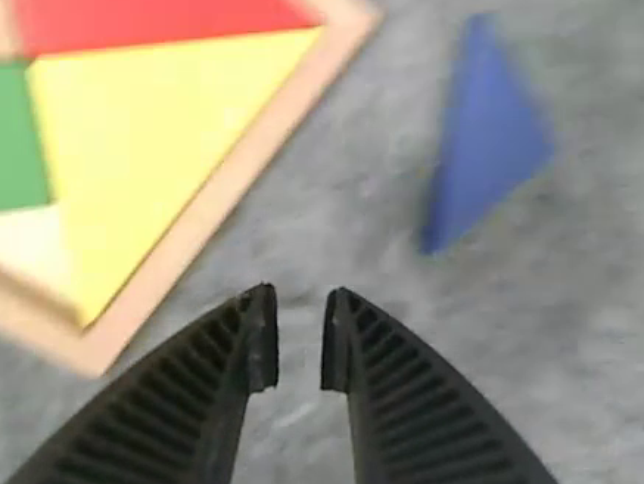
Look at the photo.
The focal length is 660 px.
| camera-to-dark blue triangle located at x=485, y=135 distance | 192 millimeters |
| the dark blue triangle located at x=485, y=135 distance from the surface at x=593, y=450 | 133 millimeters |
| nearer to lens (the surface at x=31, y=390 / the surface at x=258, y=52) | the surface at x=258, y=52 |
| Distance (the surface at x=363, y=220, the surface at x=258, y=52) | 60 millimeters |
